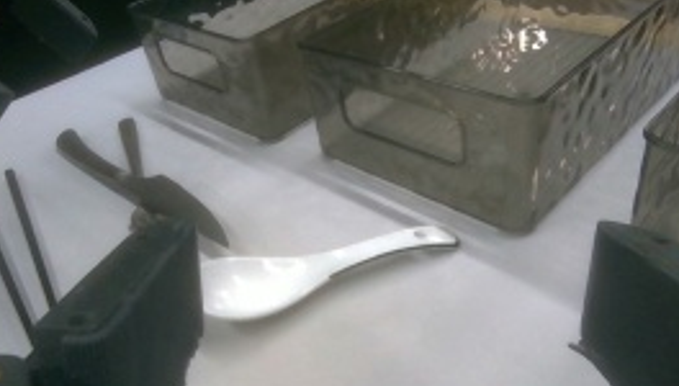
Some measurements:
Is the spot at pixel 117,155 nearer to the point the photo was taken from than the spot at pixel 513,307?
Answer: no
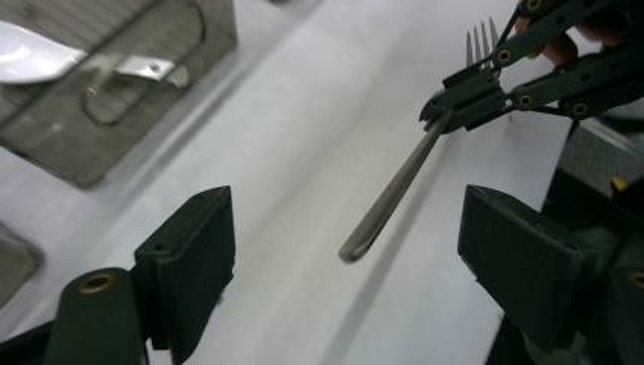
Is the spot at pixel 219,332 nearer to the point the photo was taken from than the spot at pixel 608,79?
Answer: no
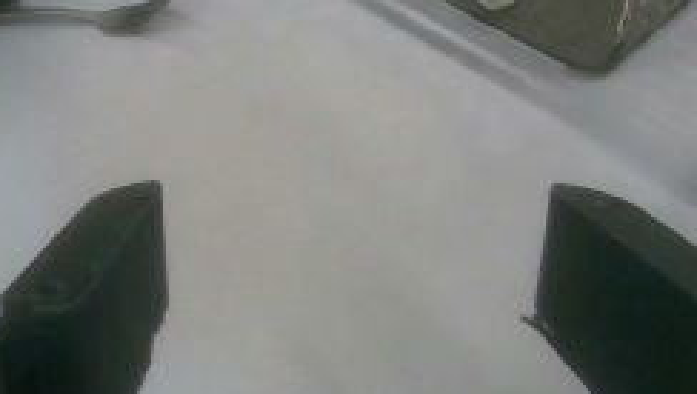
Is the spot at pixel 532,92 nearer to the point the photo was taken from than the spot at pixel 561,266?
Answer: no
